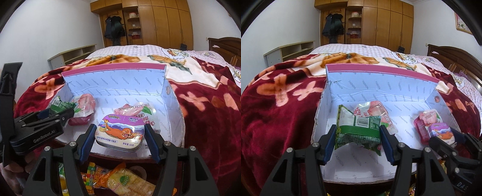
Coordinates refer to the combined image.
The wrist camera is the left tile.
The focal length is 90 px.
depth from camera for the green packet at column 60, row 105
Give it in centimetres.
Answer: 15.4
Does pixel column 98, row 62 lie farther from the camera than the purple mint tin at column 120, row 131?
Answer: yes
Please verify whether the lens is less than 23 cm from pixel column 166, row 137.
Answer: yes
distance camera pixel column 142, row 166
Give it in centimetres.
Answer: 11.8
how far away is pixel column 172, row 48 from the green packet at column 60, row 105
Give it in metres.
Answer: 2.941
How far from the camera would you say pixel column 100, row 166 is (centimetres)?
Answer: 12.0
